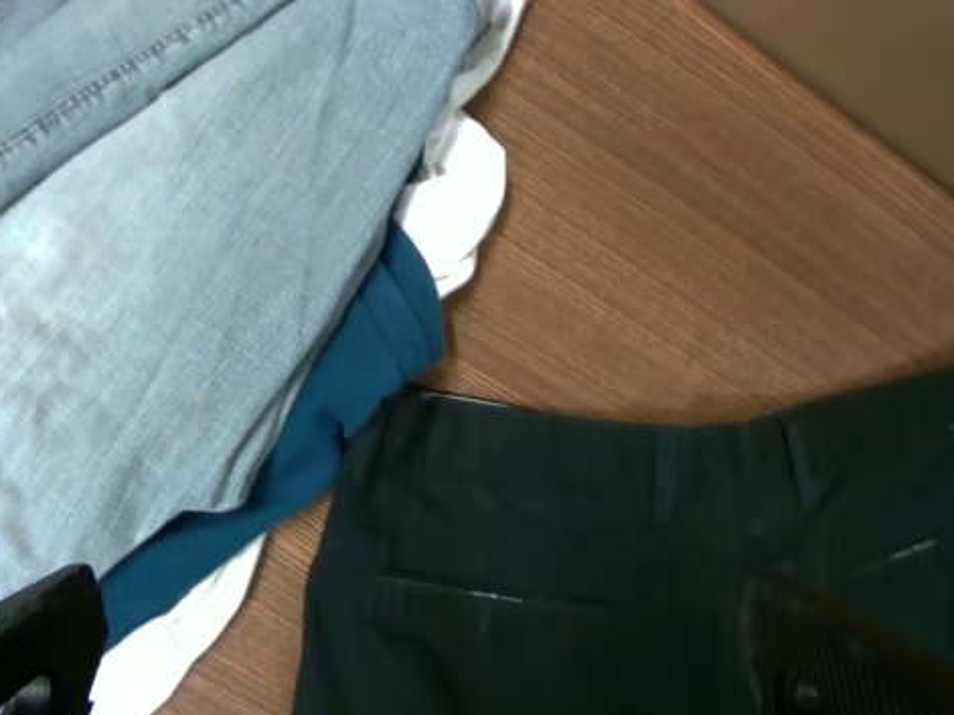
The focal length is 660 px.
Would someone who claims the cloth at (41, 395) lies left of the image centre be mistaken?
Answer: No
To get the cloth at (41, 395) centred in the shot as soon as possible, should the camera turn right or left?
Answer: Left
